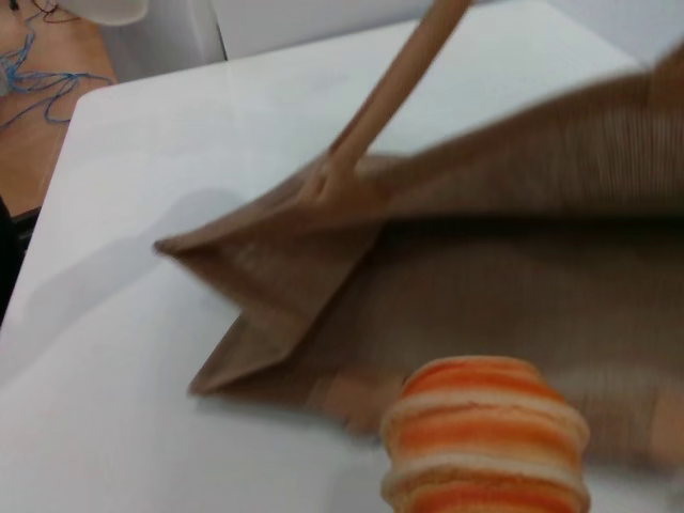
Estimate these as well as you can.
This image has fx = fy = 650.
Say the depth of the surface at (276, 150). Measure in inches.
About 21.6 inches.
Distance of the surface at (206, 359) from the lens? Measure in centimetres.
About 37.8 centimetres.
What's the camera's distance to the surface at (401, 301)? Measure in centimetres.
About 38.2 centimetres.
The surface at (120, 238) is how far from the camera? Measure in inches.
About 18.6 inches.
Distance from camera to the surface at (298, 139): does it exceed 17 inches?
Yes.
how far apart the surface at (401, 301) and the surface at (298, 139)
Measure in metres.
About 0.232 metres.
